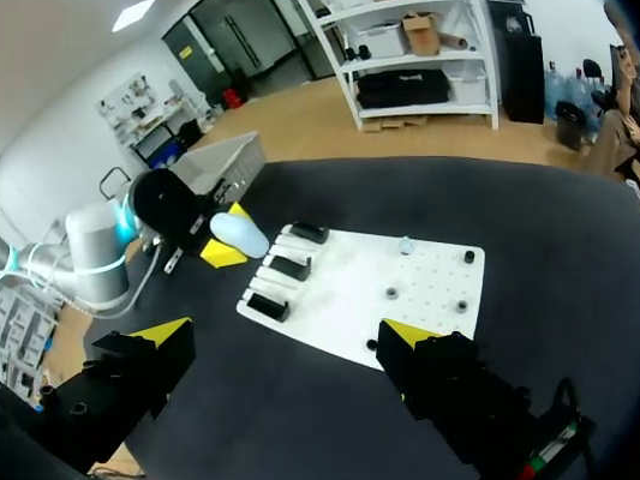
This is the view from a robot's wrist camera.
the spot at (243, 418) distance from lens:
24.0 centimeters
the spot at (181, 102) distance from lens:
355.5 centimeters
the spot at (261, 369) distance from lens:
27.7 centimeters
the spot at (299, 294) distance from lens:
32.0 centimeters
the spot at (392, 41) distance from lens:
123.6 centimeters
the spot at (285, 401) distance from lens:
24.2 centimeters
